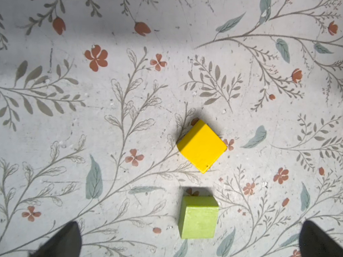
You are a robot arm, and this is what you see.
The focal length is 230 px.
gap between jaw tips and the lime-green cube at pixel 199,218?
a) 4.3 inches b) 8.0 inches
a
